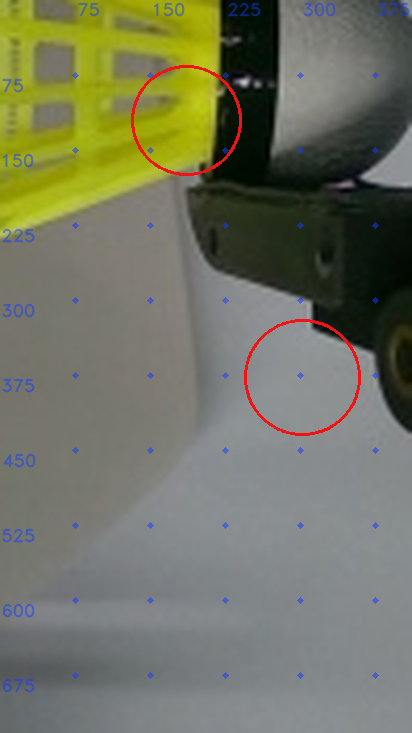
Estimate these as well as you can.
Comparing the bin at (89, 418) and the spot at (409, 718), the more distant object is the spot at (409, 718).
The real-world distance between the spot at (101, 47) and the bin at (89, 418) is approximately 15.3cm.
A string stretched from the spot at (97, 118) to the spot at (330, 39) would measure 2.5cm.
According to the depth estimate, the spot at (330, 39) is 8.7cm from the camera.
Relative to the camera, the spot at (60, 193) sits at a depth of 8.6cm.
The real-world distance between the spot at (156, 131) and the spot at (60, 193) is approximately 1.1cm.
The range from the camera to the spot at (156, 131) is 8.7cm.
